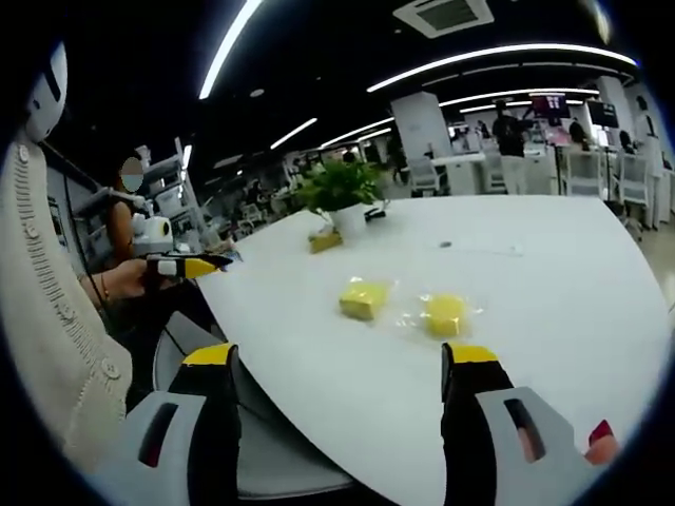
Looking at the yellow silicone block @ column 362, row 300 and the plant @ column 345, row 185, which would measure shorter in length if you took a ruler to it?
A) the yellow silicone block
B) the plant
=> A)
hey, quick one: if someone slid the plant @ column 345, row 185 over to the yellow silicone block @ column 362, row 300, would it be getting closer to the camera or farther from it?
A) farther
B) closer
=> B)
On the screen, to get to the plant @ column 345, row 185, which vertical direction does the yellow silicone block @ column 362, row 300 need to take?
A) up
B) down
=> A)
